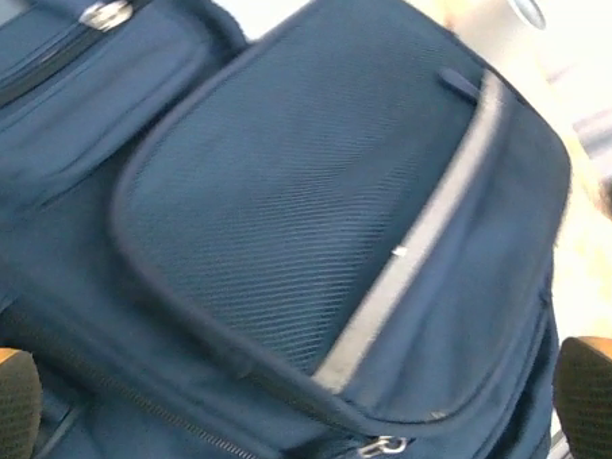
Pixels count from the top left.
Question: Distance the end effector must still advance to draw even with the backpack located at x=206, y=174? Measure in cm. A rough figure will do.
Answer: Approximately 10 centimeters.

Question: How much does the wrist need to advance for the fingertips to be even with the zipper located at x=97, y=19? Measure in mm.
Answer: Approximately 149 millimeters.

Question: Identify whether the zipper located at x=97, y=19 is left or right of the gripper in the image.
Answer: It's left for the zipper located at x=97, y=19.

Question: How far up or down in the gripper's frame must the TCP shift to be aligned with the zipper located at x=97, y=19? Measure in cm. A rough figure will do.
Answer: Move the gripper 4 centimeters up.

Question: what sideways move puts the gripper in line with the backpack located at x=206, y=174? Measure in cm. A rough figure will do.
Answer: Should be 3 centimeters to the left.

